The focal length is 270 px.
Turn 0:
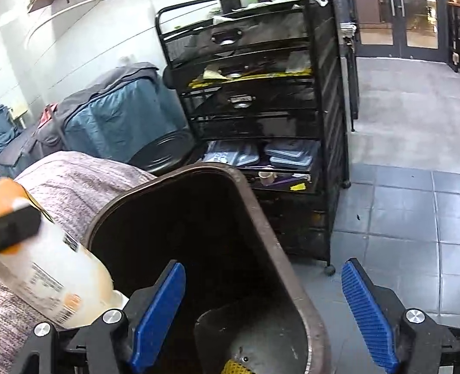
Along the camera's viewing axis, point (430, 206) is 895 mm out.
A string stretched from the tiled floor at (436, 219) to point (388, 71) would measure 2424 mm.
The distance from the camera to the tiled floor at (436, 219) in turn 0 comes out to 834 mm.
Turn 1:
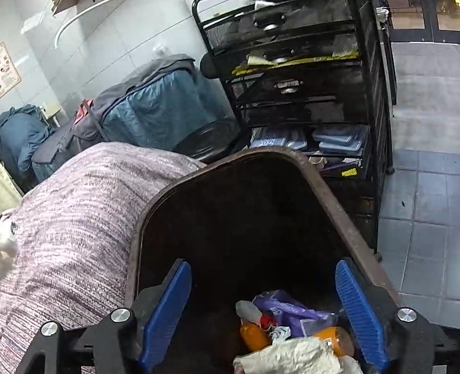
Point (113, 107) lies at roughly 846 mm from the camera.
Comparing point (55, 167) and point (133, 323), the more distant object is point (55, 167).
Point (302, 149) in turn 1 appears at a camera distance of 620 mm.
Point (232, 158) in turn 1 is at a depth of 317 mm.
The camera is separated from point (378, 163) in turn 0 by 1280 mm.
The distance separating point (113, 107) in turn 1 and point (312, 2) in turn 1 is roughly 728 mm.
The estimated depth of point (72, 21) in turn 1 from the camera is 667 mm.
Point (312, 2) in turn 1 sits 375 mm from the camera.
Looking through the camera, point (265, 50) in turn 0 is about 463 mm away.
